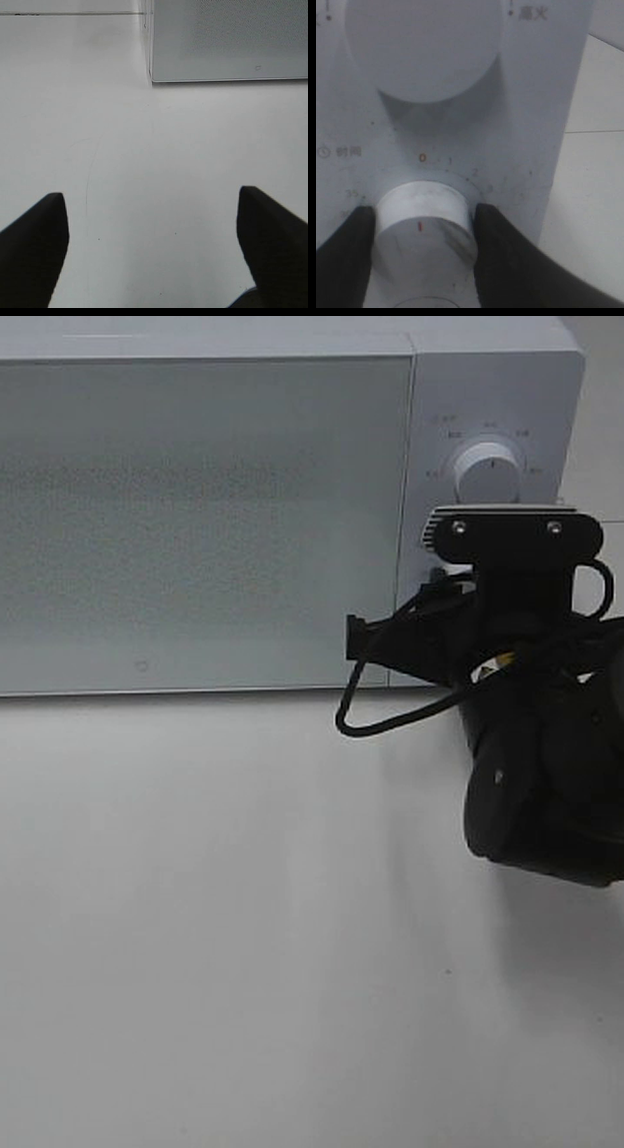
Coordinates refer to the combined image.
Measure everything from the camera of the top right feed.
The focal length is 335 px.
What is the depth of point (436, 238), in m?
0.109
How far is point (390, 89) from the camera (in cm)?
8.5
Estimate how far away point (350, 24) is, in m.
0.076
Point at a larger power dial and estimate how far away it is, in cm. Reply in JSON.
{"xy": [425, 41], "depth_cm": 7.9}
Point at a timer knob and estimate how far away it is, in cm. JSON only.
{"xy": [421, 229], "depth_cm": 10.7}
